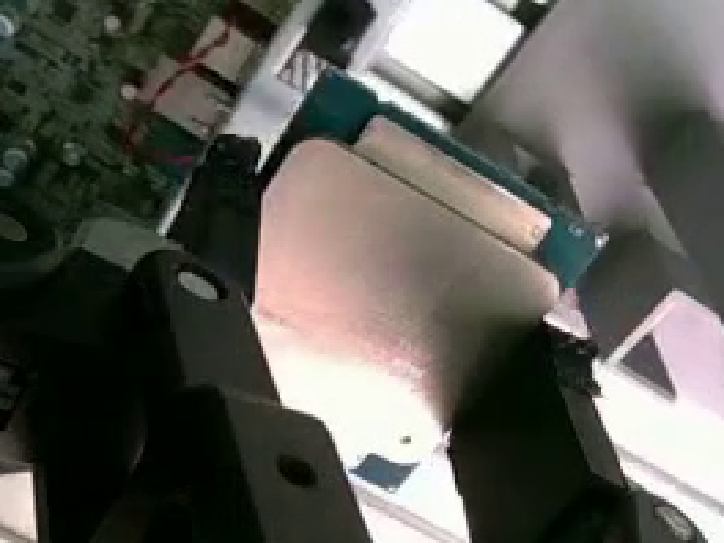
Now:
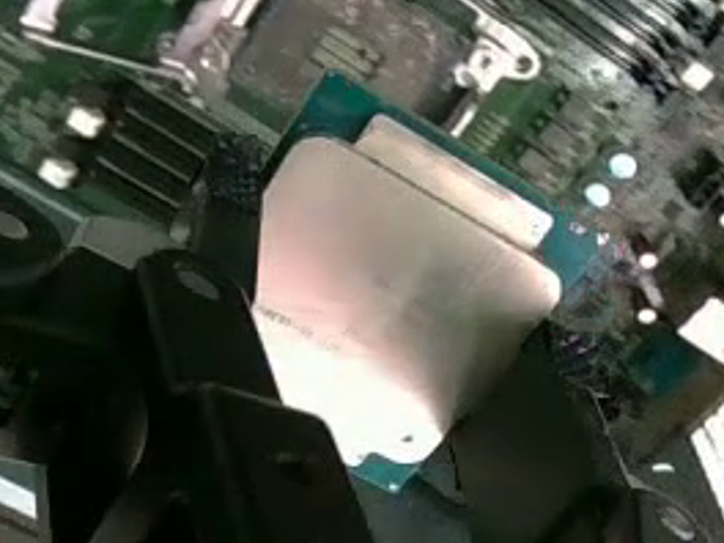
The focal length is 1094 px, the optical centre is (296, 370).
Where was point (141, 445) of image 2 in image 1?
on the gripper
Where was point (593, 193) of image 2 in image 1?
out of view
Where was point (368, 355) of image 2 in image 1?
moved
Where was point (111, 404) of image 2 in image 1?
on the gripper
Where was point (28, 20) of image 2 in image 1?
out of view
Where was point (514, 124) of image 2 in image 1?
out of view
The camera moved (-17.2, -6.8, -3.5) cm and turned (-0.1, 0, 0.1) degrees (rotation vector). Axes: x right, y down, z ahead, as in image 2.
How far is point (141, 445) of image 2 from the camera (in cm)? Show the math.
In image 1: it moves with the camera, so can't triangulate
Depth ≈ 9.9 cm
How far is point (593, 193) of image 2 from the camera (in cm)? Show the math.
In image 1: out of view, so can't triangulate
Depth ≈ 35.0 cm
